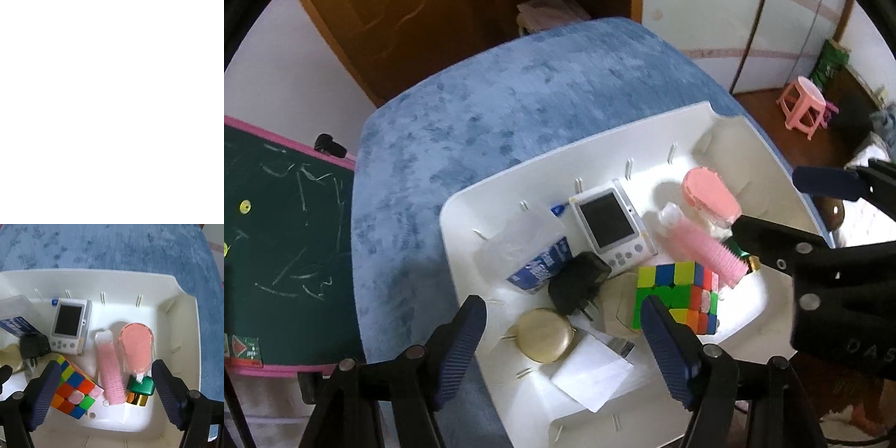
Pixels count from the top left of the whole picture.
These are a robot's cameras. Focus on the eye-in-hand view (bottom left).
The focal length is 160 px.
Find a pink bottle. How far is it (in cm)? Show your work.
Position in the image: (108, 365)
Edge pixels: (99, 370), (119, 365)
Apparent size = sqrt((119 - 99)^2 + (370 - 365)^2) = 21 px
Real size: about 2.6 cm
Depth = focal length * real size / apparent size = 160 * 2.6 / 21 = 19.8 cm
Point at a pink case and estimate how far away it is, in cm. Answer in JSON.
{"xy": [137, 347], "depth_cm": 19.4}
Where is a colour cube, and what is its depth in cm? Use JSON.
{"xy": [76, 391], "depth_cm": 16.4}
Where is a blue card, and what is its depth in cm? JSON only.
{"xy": [18, 327], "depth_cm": 19.9}
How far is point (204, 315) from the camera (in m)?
0.250
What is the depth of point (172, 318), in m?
0.236
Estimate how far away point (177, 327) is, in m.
0.218
